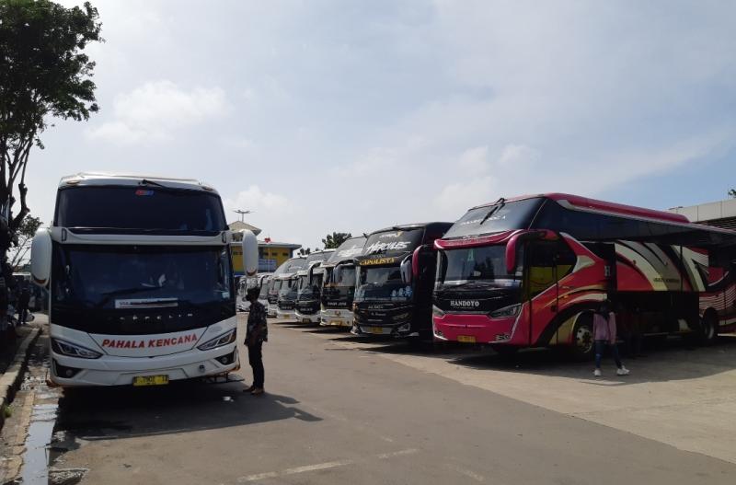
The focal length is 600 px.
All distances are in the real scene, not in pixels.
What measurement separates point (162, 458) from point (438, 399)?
183 inches

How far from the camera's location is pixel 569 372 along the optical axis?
12531 millimetres

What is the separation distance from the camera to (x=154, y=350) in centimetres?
816

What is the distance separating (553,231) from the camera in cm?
1313

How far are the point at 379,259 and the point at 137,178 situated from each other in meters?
8.93

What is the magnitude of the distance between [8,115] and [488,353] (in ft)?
48.7

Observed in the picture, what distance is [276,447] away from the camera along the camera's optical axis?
21.5ft

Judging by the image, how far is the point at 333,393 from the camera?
9.93 meters

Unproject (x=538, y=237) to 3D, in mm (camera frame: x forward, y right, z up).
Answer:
(12844, 3683, 99)

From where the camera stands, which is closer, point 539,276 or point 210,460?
point 210,460

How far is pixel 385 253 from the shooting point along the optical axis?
17047 mm

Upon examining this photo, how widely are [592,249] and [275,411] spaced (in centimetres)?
879

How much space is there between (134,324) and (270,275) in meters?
28.6

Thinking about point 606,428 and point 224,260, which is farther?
point 224,260

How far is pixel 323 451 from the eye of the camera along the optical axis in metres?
6.41

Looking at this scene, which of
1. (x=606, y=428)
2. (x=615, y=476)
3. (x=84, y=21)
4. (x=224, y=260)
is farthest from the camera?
(x=84, y=21)

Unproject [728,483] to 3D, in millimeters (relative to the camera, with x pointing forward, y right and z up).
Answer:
(5559, 3364, -2252)

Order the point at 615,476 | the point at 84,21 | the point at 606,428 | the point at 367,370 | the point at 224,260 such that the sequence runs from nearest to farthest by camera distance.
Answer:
the point at 615,476 → the point at 606,428 → the point at 224,260 → the point at 367,370 → the point at 84,21

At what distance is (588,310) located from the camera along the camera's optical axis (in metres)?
13.7

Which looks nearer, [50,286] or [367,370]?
[50,286]

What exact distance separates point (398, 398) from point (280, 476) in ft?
14.0

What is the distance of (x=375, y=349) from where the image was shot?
56.4ft

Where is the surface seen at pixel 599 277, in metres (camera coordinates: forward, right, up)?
(13.84, 5.38, -0.81)
